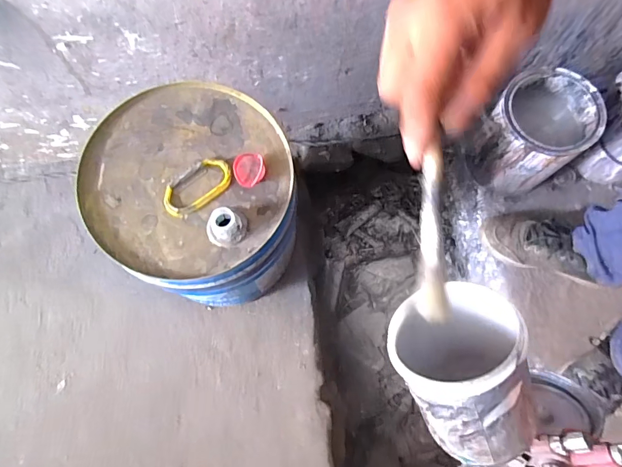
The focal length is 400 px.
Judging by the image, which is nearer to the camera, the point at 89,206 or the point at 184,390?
the point at 89,206

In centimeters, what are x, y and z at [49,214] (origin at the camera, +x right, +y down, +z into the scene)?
(-56.5, -4.0, 86.2)

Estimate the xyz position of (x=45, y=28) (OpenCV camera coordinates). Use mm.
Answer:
(-362, -280, 544)

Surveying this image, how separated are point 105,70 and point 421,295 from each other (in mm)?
623

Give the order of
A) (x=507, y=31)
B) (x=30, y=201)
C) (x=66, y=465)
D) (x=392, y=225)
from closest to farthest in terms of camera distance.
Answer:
1. (x=507, y=31)
2. (x=66, y=465)
3. (x=30, y=201)
4. (x=392, y=225)

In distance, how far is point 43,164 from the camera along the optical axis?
34.05 inches

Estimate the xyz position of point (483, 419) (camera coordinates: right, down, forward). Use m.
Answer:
(0.116, 0.125, 0.269)

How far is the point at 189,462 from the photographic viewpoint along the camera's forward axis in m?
0.749

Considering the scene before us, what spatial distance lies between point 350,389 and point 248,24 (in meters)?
0.803

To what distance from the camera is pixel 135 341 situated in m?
0.783

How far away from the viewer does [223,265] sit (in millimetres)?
471

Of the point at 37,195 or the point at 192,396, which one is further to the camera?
the point at 37,195

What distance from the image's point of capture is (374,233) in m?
1.102

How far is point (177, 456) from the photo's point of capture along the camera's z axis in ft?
2.459

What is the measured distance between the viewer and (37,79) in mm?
634

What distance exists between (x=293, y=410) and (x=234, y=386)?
12.3 centimetres

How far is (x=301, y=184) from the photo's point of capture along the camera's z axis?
3.124 ft

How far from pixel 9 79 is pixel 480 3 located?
710 mm

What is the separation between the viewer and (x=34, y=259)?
827 mm

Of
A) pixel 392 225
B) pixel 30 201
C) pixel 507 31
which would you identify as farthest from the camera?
pixel 392 225

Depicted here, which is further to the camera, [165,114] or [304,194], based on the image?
[304,194]

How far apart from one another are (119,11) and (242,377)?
2.104 ft

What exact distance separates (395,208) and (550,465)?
0.813 metres
